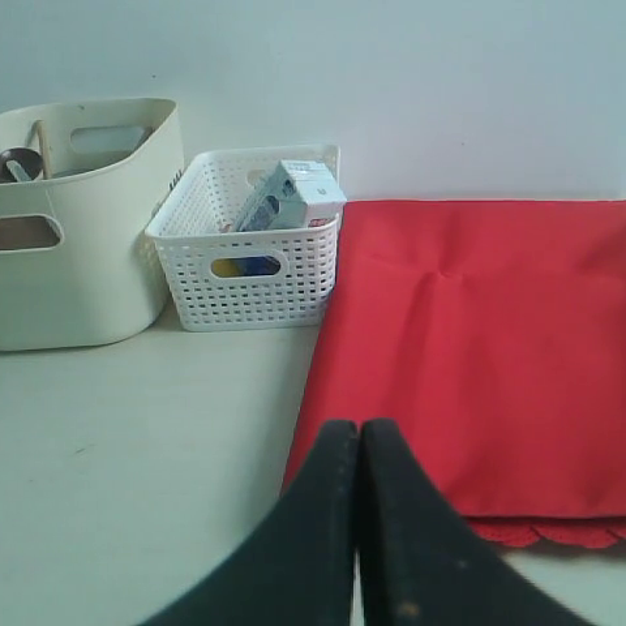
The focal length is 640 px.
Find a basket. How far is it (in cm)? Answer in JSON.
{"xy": [205, 202], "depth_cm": 63.6}
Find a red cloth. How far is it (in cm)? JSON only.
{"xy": [570, 390], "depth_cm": 42.0}
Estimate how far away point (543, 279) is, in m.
0.544
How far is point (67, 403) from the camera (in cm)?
44.8
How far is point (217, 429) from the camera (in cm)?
42.1
